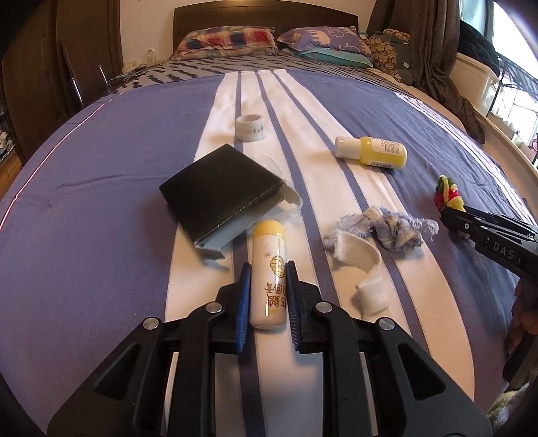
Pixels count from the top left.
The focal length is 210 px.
Suppose the camera were aimed squarely at the yellow cap @ (269,228). Which way, right or left, should it pan to center the yellow bottle @ (373,152)? Right.
If you numbered the yellow cap @ (269,228) and the yellow bottle @ (373,152) from right to left, which would get number 1: the yellow cap @ (269,228) or the yellow bottle @ (373,152)? The yellow bottle.
If you set aside whichever of the yellow bottle @ (373,152) and the yellow cap @ (269,228) is farther from the camera, is the yellow cap @ (269,228) what remains? Yes.
If paint floods the photo upward from the bottom, does the yellow bottle @ (373,152) stay clear of it longer than the yellow cap @ (269,228)? Yes.
